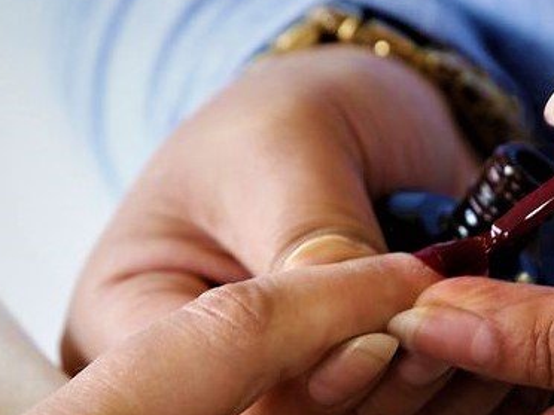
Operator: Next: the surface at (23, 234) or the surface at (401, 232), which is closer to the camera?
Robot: Closer: the surface at (401, 232)
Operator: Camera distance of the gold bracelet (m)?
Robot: 0.416 m from the camera.
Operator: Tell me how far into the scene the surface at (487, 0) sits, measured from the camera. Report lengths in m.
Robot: It's roughly 0.448 m from the lens.
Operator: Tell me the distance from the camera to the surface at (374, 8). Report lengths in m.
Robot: Close to 0.420 m.
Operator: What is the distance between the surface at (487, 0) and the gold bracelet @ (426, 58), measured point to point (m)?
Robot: Just about 0.042 m.
